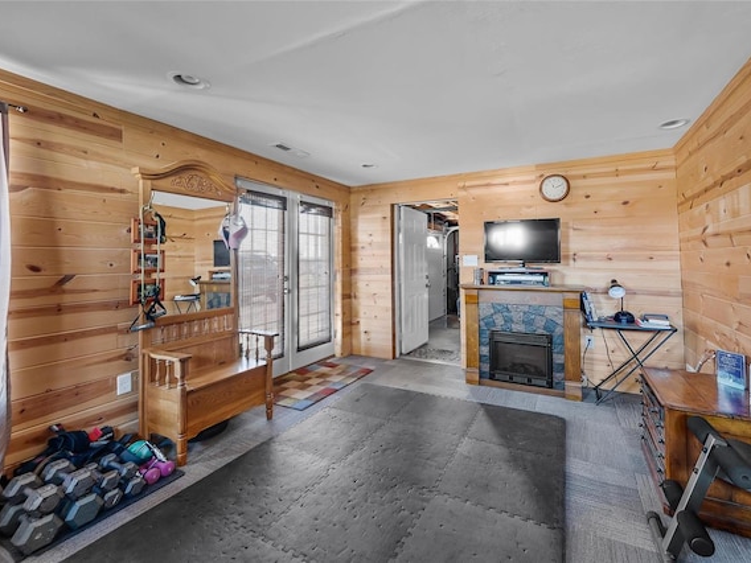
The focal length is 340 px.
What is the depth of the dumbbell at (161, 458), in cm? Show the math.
Endpoints: (148, 444), (174, 469)
Real span ≈ 22.9 cm
Span in the image = √((174 − 148)² + (469 − 444)²) = 36 px
Depth = focal length × real span / span in the image = 340 × 22.9 / 36 = 216.3 cm
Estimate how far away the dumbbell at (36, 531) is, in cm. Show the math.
Endpoints: (13, 545), (60, 518)
Real span ≈ 25.7 cm
Span in the image = √((60 − 13)² + (545 − 518)²) = 54 px
Depth = focal length × real span / span in the image = 340 × 25.7 / 54 = 161.8 cm
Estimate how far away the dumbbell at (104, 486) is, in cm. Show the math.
Endpoints: (106, 470), (106, 508)
Real span ≈ 21.3 cm
Span in the image = 508 − 470 = 38 px
Depth = focal length × real span / span in the image = 340 × 21.3 / 38 = 190.6 cm
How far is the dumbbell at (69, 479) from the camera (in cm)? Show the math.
Endpoints: (47, 480), (96, 480)
Real span ≈ 26.5 cm
Span in the image = 96 − 47 = 49 px
Depth = focal length × real span / span in the image = 340 × 26.5 / 49 = 183.9 cm
